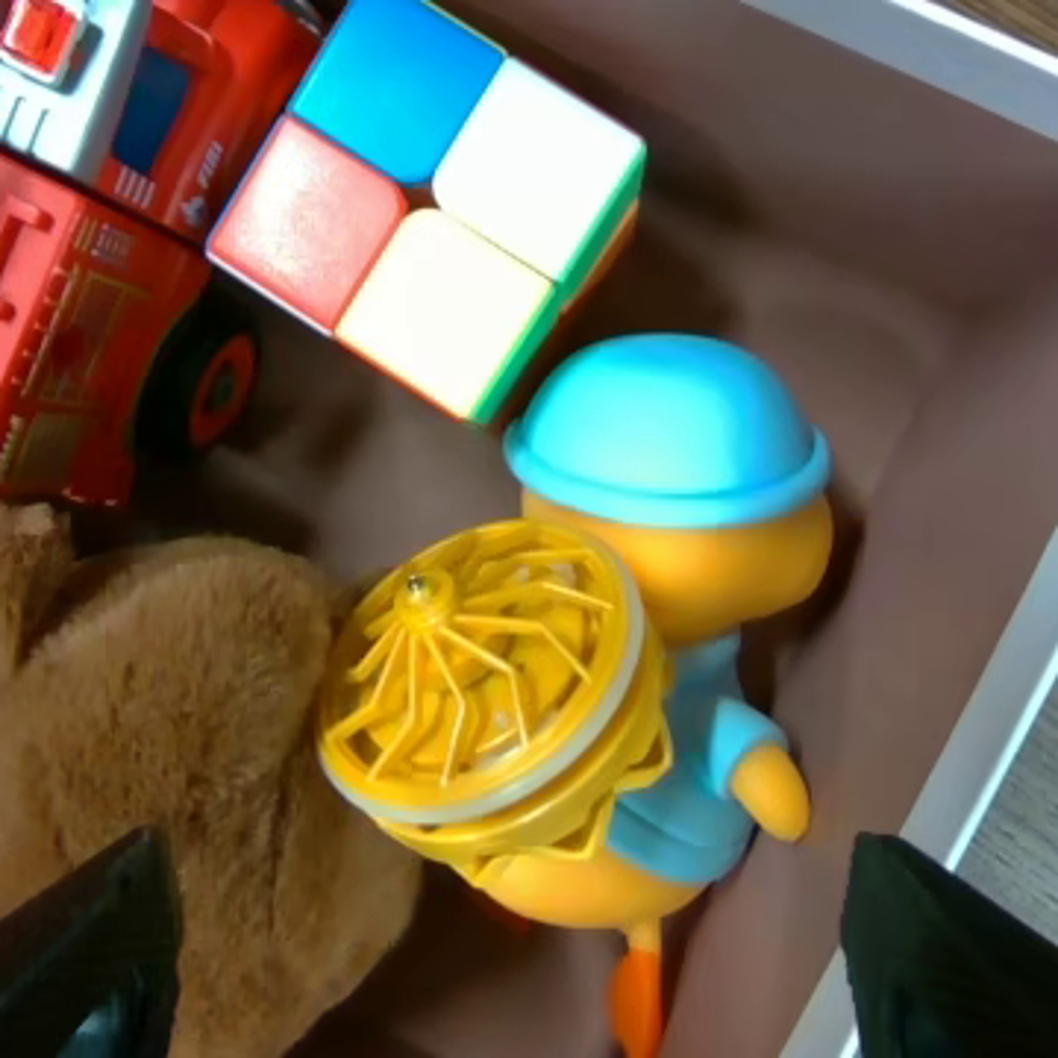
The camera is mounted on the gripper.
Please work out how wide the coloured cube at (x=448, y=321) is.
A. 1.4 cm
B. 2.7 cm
B.
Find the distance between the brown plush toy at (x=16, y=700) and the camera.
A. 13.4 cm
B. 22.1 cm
A.
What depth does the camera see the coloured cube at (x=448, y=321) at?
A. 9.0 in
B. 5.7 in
B.
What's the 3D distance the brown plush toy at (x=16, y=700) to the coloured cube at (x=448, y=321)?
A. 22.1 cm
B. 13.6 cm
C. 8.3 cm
C.
